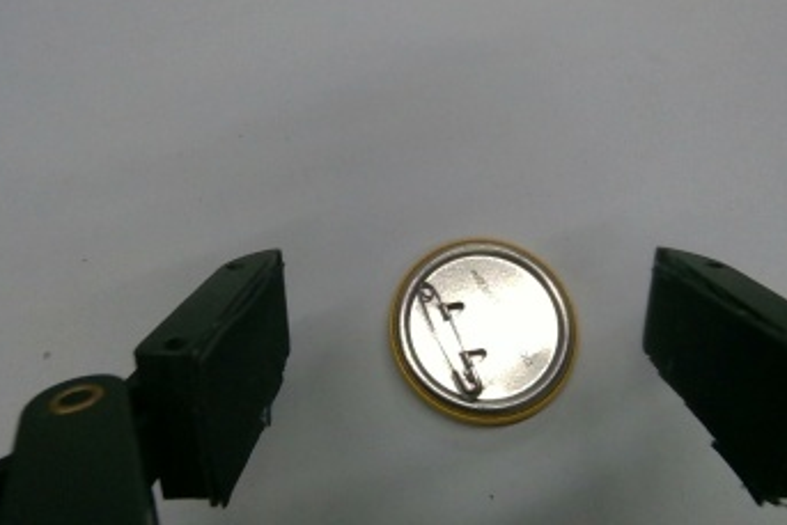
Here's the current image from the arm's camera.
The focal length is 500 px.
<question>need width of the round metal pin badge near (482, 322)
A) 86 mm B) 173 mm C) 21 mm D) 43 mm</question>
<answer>D</answer>
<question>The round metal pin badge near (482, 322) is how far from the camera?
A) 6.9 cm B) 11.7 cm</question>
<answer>B</answer>
